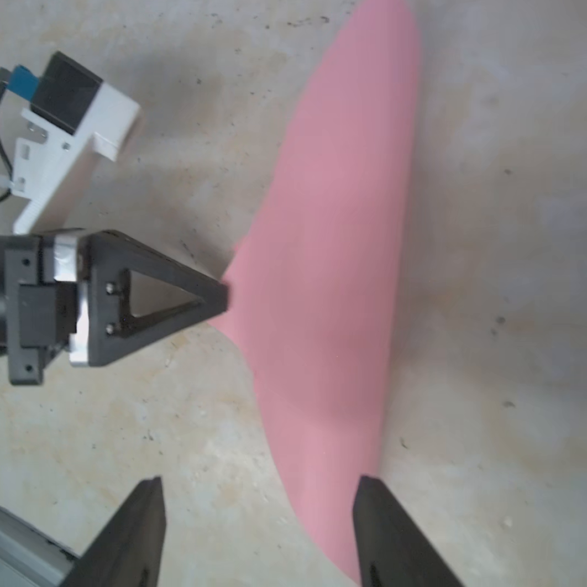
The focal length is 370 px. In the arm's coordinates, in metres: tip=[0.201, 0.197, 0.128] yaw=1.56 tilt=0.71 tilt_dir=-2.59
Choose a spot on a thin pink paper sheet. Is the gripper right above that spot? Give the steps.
Thin pink paper sheet: at (311, 277)
Where the gripper would land: (354, 403)
Offset right in the image ≈ -0.023 m
Offset up in the image ≈ 0.065 m
Image right, in the arm's axes = (cos(yaw), sin(yaw)) = (cos(1.56), sin(1.56)) = (0.011, 1.000)
Image up, in the arm's axes = (-sin(yaw), cos(yaw)) = (-1.000, 0.011)
Move = offset right * image right + offset up * image up = -0.023 * (0.011, 1.000) + 0.065 * (-1.000, 0.011) = (-0.065, -0.022) m
Goal = tip + move = (0.201, 0.197) + (-0.065, -0.022) = (0.136, 0.175) m
Distance to move = sqrt((-0.065)^2 + (-0.022)^2) = 0.069 m
Lined up (within 0.02 m)? 0.069 >= 0.02, so no
